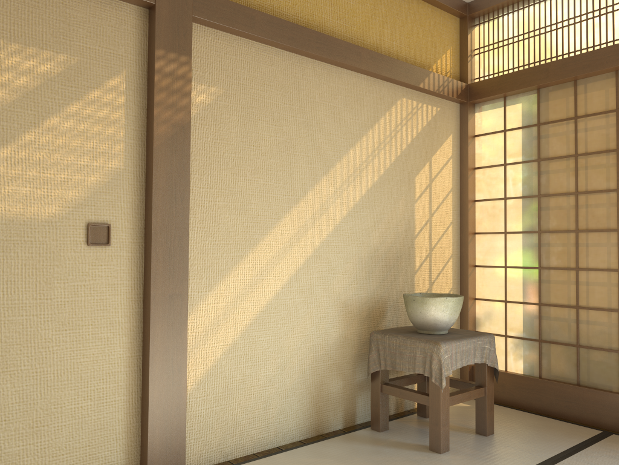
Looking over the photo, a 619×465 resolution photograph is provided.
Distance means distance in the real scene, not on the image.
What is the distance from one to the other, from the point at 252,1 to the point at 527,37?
2.07 meters

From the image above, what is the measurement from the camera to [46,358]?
88.2 inches

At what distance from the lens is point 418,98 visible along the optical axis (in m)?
3.83

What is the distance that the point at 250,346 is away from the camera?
2.88 meters

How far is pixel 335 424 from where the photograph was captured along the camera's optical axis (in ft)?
10.7

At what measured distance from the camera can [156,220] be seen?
8.12 ft

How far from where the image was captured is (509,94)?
388 centimetres

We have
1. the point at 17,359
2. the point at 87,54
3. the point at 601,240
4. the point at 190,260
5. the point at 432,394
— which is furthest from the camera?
the point at 601,240

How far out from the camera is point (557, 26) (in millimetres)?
3663

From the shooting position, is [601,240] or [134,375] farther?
[601,240]

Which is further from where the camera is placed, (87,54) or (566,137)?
(566,137)

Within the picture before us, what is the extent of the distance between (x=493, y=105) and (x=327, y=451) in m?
2.74

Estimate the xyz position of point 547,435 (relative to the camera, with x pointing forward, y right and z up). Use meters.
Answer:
(3.17, 1.41, -1.20)

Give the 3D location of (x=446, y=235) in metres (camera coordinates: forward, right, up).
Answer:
(4.00, 1.02, -0.02)

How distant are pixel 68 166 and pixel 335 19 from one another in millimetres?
1885

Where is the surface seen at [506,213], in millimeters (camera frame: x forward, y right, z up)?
(3914, 1437, 139)

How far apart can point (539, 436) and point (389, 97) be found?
231 centimetres

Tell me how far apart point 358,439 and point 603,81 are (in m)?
2.70

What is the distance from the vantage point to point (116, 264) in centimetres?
243

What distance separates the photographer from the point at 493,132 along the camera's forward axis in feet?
13.2

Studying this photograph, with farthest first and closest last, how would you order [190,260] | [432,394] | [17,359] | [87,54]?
[432,394] > [190,260] > [87,54] > [17,359]

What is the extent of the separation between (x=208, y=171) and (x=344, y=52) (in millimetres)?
1201

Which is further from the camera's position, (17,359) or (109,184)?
(109,184)
